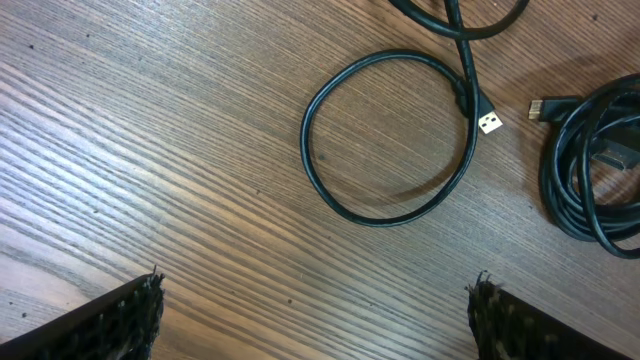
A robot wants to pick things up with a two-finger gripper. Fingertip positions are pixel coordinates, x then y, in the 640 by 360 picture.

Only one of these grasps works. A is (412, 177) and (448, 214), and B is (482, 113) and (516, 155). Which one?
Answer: A

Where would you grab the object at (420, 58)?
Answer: [[432, 86], [468, 37]]

